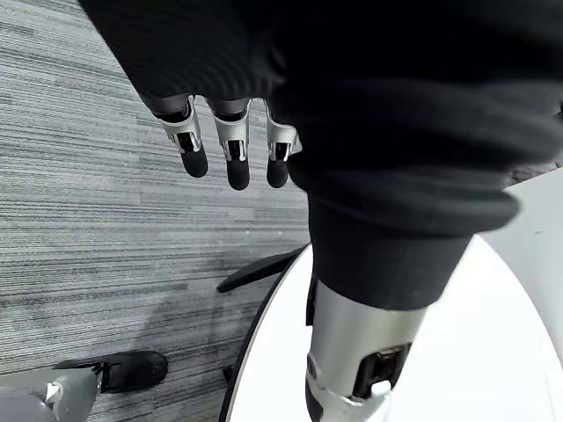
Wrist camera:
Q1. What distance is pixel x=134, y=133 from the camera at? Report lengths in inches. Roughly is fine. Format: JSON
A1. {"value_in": 25}

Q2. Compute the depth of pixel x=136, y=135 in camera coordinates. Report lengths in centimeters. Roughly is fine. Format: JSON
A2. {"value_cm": 64}

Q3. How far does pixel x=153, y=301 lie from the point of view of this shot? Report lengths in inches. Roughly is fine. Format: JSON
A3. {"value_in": 22}

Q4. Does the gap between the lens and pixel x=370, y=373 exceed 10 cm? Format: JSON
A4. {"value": false}

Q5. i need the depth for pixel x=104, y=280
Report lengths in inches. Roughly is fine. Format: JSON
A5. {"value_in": 21}

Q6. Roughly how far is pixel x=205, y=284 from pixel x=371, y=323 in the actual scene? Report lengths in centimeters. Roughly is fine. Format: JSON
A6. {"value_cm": 61}

